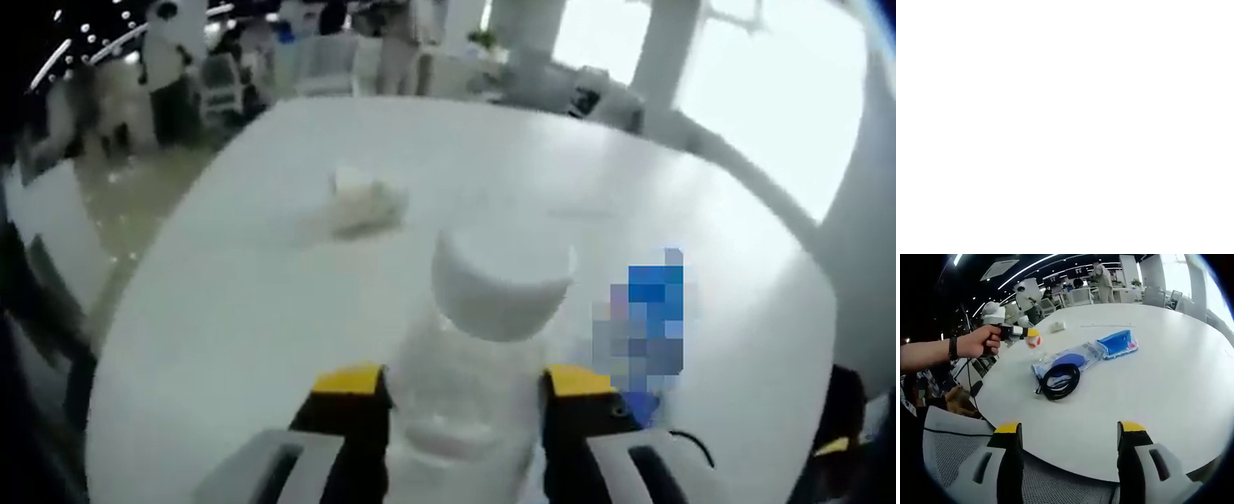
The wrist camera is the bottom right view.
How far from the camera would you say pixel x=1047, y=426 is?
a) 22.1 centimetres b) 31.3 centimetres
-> a) 22.1 centimetres
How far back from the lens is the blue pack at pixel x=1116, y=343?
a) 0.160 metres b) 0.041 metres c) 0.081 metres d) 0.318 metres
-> d) 0.318 metres
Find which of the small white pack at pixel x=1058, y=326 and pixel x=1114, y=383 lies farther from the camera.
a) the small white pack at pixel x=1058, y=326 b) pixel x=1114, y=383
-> a) the small white pack at pixel x=1058, y=326
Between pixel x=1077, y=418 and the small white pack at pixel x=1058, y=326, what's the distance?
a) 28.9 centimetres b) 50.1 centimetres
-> b) 50.1 centimetres
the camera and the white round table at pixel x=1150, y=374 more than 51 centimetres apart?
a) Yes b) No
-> b) No
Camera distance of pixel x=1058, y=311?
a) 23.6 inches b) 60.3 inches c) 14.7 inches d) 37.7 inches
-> d) 37.7 inches
